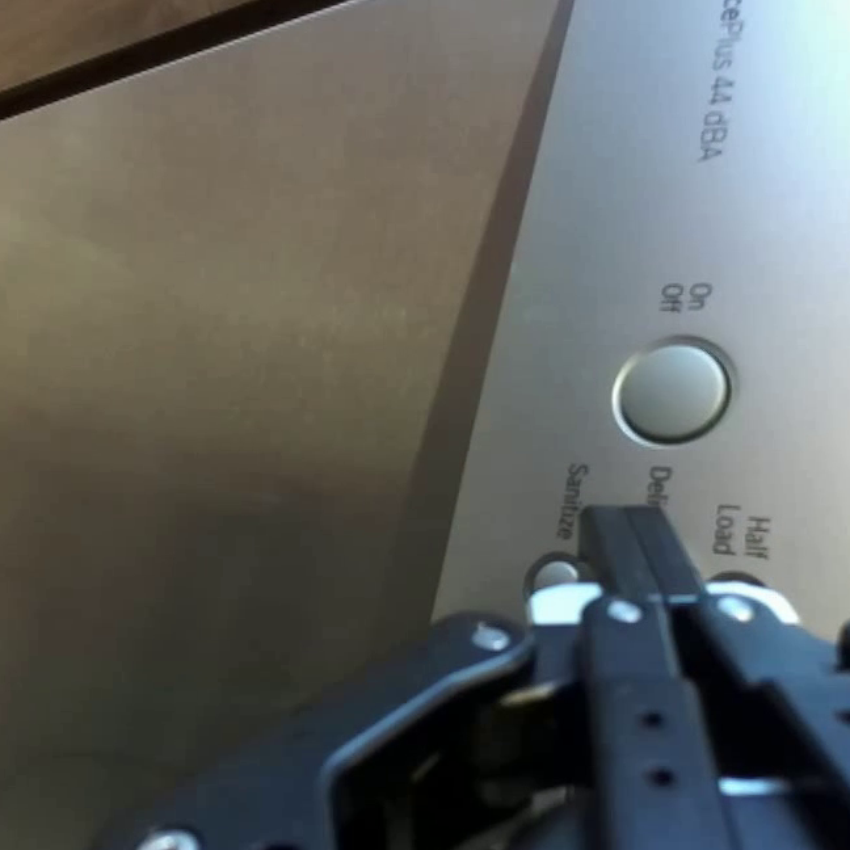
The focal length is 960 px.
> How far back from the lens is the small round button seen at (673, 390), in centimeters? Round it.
19 centimeters.
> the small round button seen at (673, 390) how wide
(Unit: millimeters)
23 millimeters.
